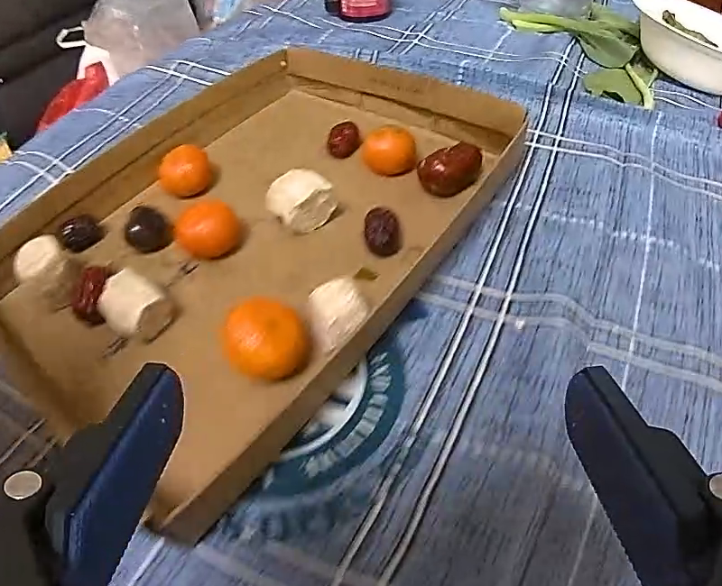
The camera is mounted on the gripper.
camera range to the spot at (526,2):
0.50 m
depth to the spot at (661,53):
0.40 m
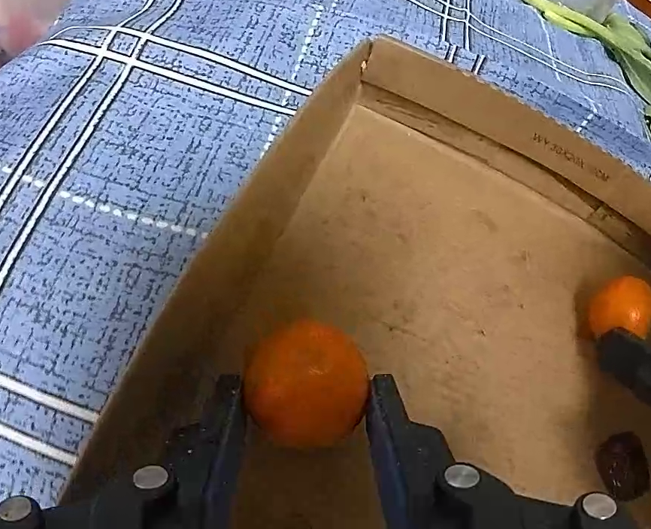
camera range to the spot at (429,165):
0.19 m
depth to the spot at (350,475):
0.12 m
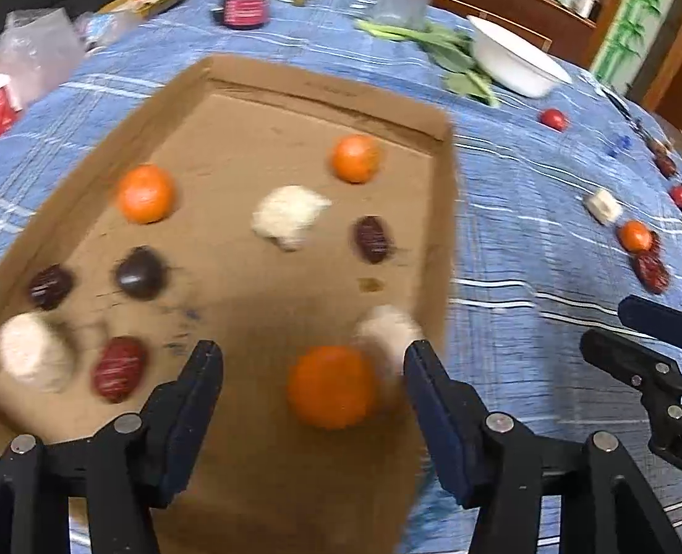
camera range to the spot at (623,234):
0.28 m
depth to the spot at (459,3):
0.77 m
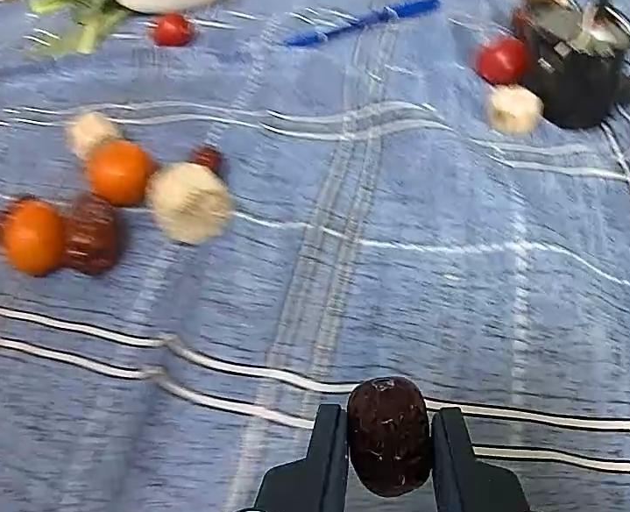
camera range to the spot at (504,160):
0.25 m
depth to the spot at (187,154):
0.28 m
